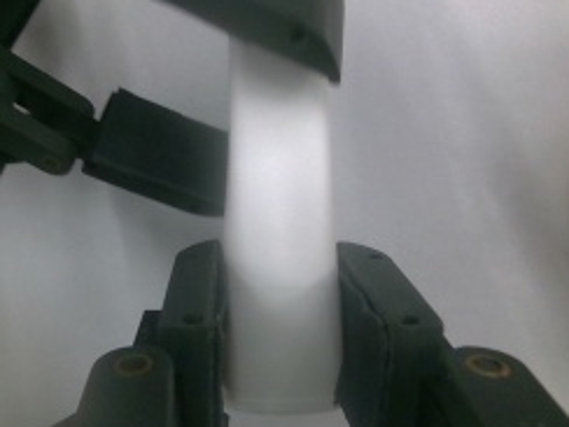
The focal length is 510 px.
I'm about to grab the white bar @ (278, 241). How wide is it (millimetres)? 17mm
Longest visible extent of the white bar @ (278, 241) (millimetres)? 57mm
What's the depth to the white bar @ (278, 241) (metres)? 0.08m
